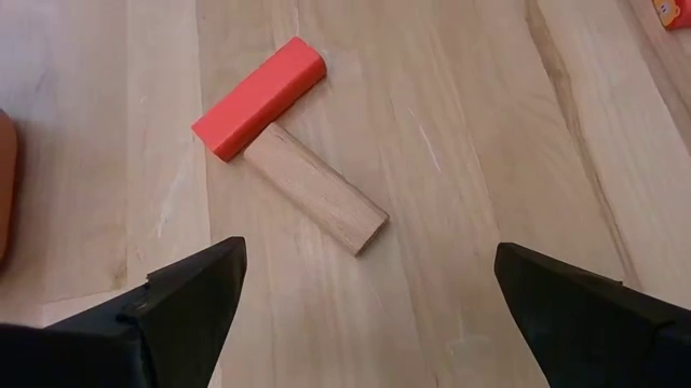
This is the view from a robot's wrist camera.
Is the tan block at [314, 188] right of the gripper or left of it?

left

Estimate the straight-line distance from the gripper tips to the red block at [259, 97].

12.1 centimeters

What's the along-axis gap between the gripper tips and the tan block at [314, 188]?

6.9 centimeters

